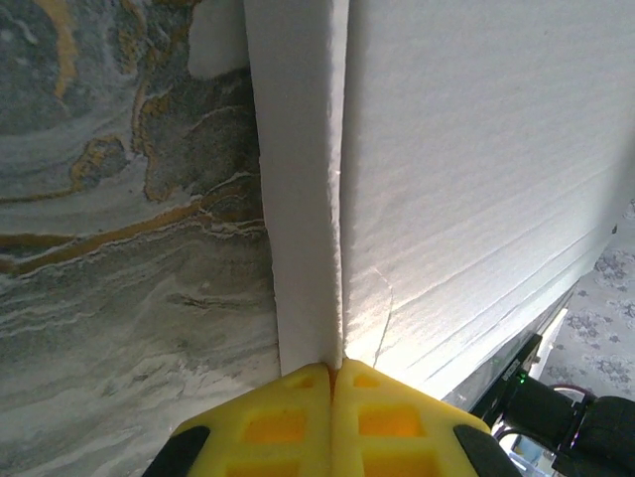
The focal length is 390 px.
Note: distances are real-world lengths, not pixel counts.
Between pixel (272, 60) and pixel (389, 87), the distance is 2.6 centimeters.
The distance from the camera to pixel (261, 333) exceeds that to pixel (41, 269) by 4.5 centimeters.
The scene depth at pixel (129, 144) is 6.6 centimeters.
From the lens, pixel (326, 169) is about 7.8 centimeters away.
